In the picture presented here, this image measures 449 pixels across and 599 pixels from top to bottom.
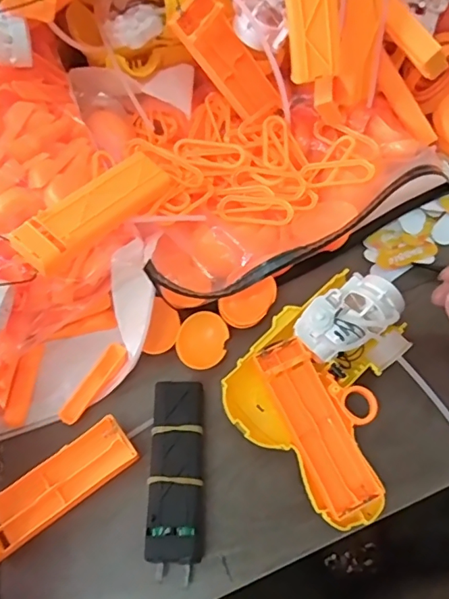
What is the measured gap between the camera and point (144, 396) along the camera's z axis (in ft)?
1.15

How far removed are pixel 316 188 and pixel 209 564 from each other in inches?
10.51

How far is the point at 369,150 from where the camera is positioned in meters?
0.40

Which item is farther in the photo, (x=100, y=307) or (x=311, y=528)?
(x=100, y=307)

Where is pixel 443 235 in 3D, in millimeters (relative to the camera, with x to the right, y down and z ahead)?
(172, -50, 398)

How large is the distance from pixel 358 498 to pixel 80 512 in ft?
0.57

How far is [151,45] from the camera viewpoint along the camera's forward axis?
1.339 feet

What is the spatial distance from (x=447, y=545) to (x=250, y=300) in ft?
0.92

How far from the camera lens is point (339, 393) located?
0.32 meters

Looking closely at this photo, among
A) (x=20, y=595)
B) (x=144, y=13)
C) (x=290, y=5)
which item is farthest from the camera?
(x=144, y=13)

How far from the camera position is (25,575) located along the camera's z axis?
0.978ft

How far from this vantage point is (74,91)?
405 mm

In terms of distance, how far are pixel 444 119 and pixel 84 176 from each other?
29.2cm

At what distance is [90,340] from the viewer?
37.0cm

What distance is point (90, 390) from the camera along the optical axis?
1.140 feet

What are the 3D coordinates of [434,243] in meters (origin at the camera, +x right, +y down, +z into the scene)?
(0.165, -0.044, 0.399)

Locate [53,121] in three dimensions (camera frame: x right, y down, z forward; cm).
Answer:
(-11.9, -12.4, 35.7)

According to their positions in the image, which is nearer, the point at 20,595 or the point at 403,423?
the point at 20,595

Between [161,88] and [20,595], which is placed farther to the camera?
[161,88]

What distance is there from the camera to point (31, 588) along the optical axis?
0.971ft

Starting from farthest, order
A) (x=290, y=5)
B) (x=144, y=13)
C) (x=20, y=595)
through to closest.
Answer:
1. (x=144, y=13)
2. (x=290, y=5)
3. (x=20, y=595)

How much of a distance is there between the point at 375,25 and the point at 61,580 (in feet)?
1.39

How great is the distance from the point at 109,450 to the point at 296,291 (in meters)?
0.18
